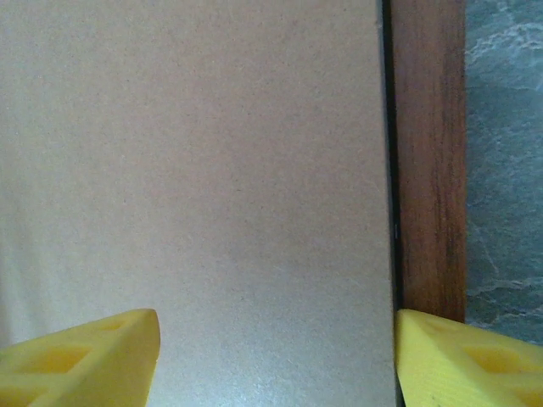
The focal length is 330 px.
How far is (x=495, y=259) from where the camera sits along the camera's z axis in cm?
9.0

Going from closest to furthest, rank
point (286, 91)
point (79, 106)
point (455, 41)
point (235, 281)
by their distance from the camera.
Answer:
point (455, 41), point (286, 91), point (235, 281), point (79, 106)

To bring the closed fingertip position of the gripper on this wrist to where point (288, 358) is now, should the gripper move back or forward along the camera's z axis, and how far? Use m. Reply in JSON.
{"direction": "forward", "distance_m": 0.025}

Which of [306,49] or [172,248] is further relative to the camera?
[172,248]

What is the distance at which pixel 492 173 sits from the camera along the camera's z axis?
0.280ft

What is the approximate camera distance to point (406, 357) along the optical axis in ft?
0.278

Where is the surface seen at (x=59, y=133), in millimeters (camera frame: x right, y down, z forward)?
(-109, -34, 167)

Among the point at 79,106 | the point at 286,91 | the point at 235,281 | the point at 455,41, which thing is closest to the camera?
the point at 455,41

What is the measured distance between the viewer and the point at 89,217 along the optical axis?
0.167 meters

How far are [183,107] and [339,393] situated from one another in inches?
4.53

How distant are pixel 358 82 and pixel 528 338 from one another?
0.085 m

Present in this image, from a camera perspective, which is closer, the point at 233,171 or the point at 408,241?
the point at 408,241

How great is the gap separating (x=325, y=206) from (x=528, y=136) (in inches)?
2.13

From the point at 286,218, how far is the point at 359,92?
4.4 centimetres

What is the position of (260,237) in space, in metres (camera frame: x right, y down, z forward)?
(-0.005, 0.013, 0.116)

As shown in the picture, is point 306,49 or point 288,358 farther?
point 288,358

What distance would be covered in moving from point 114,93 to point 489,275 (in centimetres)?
15.4

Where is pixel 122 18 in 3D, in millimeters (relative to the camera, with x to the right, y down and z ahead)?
(-61, -73, 131)

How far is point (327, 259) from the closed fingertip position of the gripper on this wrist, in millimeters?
26

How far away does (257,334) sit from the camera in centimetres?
12.4

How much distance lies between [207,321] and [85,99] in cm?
11.5

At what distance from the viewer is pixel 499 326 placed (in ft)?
0.310

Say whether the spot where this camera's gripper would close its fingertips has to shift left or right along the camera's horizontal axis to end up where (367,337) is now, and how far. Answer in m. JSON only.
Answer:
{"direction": "right", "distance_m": 0.028}

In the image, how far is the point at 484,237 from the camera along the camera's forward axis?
0.295 ft

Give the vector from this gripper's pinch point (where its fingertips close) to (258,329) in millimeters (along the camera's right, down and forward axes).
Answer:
(-7, 13, 30)

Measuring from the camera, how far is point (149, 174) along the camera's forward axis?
5.50 inches

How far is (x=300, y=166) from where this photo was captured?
104 mm
